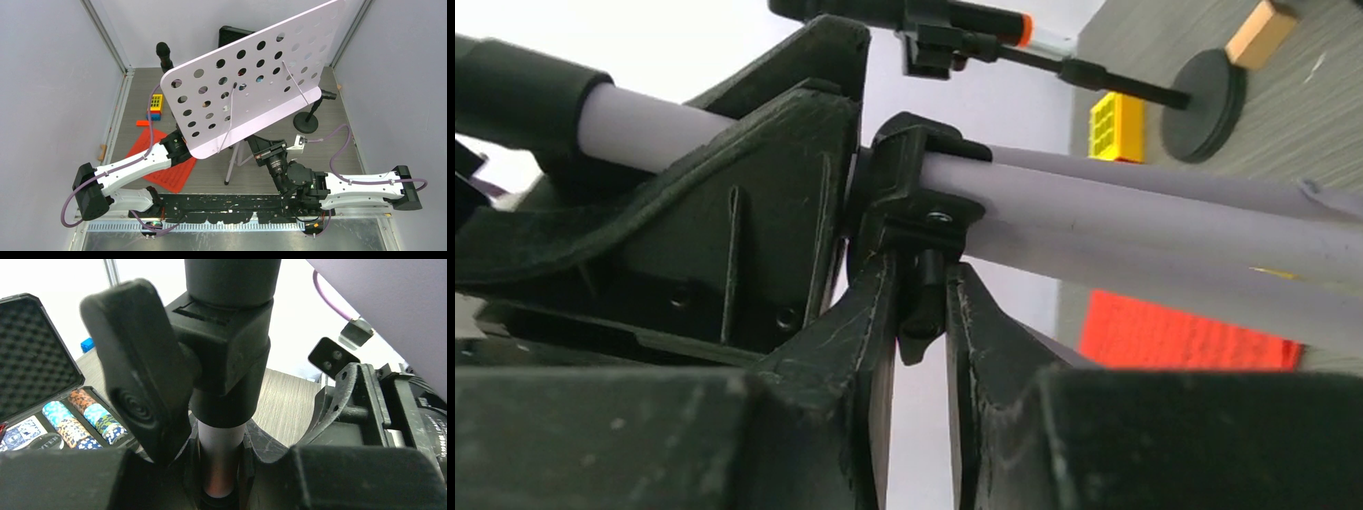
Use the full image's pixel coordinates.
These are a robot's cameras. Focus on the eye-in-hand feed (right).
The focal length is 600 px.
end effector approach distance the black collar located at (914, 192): 5 mm.
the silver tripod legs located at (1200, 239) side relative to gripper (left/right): Right.
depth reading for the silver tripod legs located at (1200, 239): 140 mm.
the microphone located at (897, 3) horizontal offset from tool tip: 29 mm left.
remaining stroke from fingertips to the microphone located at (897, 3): 383 mm.
